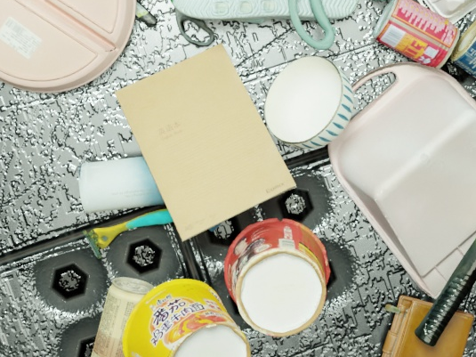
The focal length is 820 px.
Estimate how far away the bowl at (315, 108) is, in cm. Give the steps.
Edges: (311, 55), (310, 149)
Actual size: about 11.7 cm
Apparent size = sqrt((311 - 310)^2 + (149 - 55)^2) = 94 px
Depth = focal length * actual size / apparent size = 820 * 11.7 / 94 = 102.1 cm
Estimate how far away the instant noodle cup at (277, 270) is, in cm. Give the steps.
Edges: (277, 218), (277, 337)
Actual size: about 14.8 cm
Apparent size = 337 - 218 = 119 px
Depth = focal length * actual size / apparent size = 820 * 14.8 / 119 = 102.0 cm
